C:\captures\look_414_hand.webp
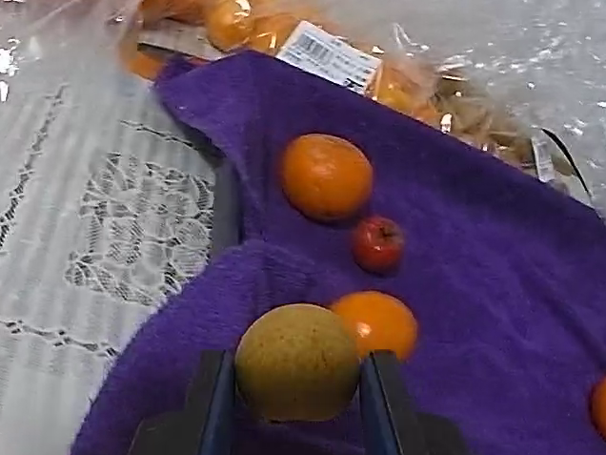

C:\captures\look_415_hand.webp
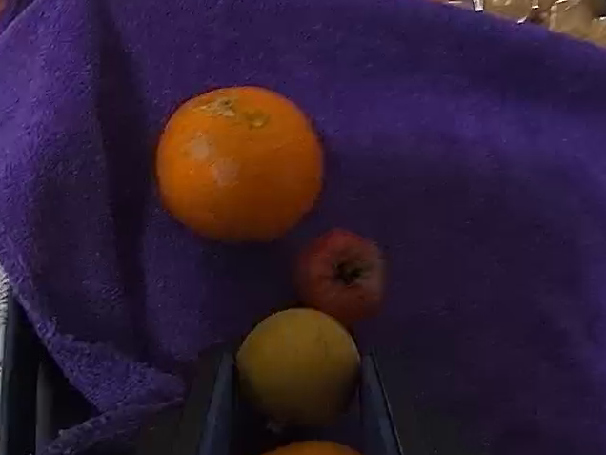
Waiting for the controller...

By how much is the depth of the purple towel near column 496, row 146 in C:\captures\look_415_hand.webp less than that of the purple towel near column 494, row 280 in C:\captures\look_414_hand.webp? 100 millimetres.
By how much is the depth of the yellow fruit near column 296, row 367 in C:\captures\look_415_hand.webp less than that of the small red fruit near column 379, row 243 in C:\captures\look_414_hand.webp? 127 millimetres.
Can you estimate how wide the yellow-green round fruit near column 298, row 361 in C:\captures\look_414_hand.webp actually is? 26 millimetres.
